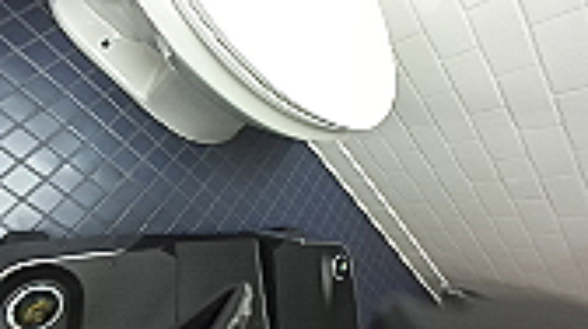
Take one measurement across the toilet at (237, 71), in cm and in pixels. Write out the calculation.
Actual size ≈ 62.5 cm
Edges: (106, 71), (393, 71)
Size in pixels = 393 − 106 = 287 px
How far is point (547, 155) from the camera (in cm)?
73.2
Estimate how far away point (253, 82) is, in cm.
42.8
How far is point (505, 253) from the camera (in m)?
1.07
